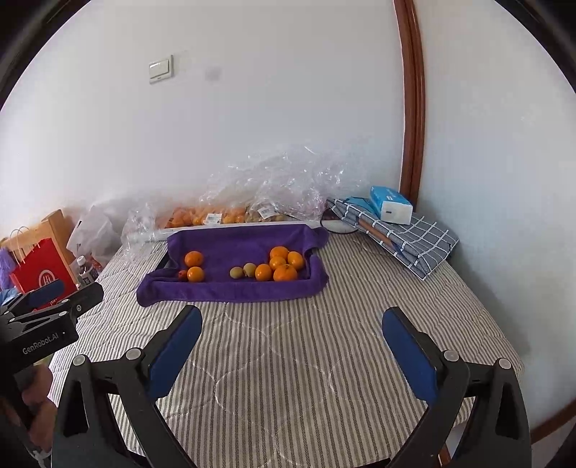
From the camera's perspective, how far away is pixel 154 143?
1.834ft

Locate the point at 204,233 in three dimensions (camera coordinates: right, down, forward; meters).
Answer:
(-0.220, -0.030, 0.530)

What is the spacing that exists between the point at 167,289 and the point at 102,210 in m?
0.63

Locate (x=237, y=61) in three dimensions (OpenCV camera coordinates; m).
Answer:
(-0.159, -0.533, 0.467)

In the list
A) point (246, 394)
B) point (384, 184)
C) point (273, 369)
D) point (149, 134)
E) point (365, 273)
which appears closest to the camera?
point (246, 394)

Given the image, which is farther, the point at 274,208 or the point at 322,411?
the point at 274,208

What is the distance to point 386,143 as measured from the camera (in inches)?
24.95

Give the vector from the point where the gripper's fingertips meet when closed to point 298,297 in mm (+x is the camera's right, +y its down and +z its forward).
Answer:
(10, 53, 246)

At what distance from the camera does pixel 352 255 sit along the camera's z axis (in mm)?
490

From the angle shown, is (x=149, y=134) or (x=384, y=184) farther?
(x=384, y=184)

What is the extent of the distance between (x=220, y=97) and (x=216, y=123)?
8.2 cm

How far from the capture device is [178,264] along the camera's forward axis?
0.45 m

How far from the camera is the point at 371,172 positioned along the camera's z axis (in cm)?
68.1

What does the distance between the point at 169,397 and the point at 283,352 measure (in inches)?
7.15

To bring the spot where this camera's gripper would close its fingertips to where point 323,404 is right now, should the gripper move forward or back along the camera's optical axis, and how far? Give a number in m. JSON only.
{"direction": "forward", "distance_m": 0.092}

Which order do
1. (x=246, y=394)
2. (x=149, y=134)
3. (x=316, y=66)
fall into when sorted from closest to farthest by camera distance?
(x=246, y=394) < (x=316, y=66) < (x=149, y=134)

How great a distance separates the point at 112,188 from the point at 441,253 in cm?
106.1

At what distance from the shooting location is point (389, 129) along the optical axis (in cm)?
60.9

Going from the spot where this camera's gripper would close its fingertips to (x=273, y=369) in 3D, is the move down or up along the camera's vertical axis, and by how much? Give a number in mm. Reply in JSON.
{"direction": "down", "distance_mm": 133}

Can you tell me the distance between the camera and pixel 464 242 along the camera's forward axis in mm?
467

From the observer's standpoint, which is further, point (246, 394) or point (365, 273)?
point (365, 273)

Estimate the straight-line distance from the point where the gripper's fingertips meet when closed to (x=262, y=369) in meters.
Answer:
0.20

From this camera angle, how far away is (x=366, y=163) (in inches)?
26.15

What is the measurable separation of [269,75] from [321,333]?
2.170 feet

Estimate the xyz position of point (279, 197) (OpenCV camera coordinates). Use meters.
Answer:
(-0.035, -0.131, 0.595)

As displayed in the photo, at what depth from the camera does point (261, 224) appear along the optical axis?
1.799 feet

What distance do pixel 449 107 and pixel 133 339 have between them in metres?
0.91
